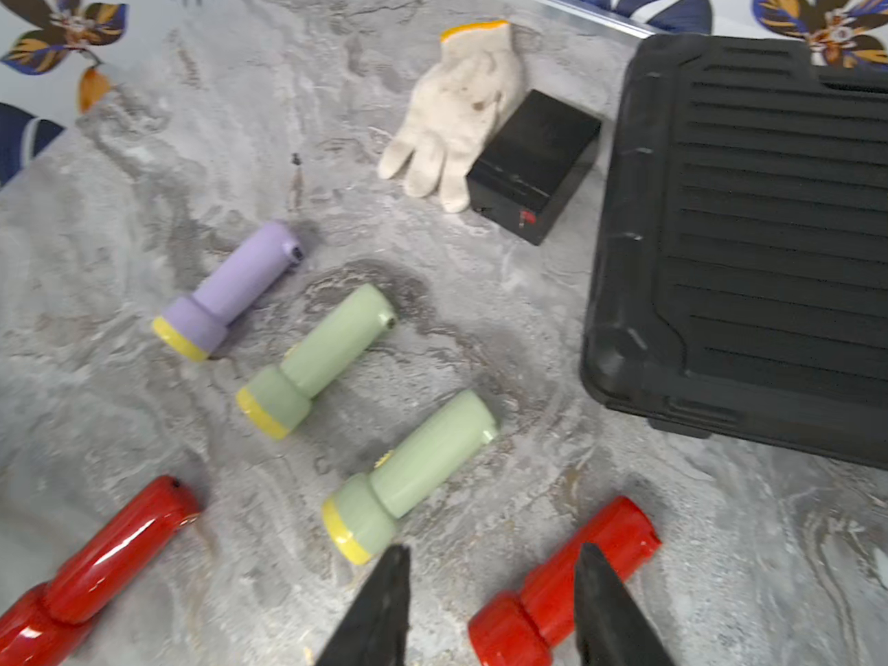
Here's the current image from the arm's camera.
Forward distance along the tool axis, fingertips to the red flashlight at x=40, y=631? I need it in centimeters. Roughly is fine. about 11 centimeters
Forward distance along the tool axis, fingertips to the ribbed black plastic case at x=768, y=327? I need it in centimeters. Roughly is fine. about 17 centimeters
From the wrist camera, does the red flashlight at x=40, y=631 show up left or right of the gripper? left
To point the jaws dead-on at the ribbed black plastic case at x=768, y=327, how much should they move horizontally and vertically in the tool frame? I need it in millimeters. right 155 millimeters, down 38 millimeters
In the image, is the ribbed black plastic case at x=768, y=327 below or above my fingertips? above
